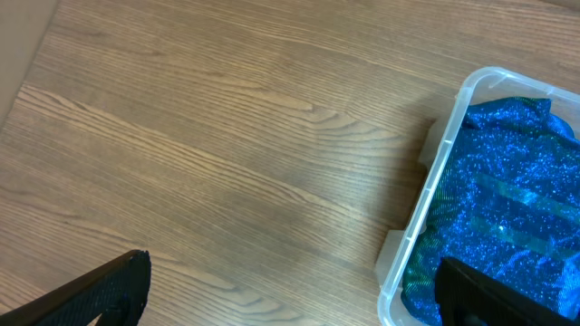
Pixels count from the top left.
**Which is closer: the sparkly blue cloth, point (546,34)? Don't guess: give "none" if it isn't shown.**
the sparkly blue cloth

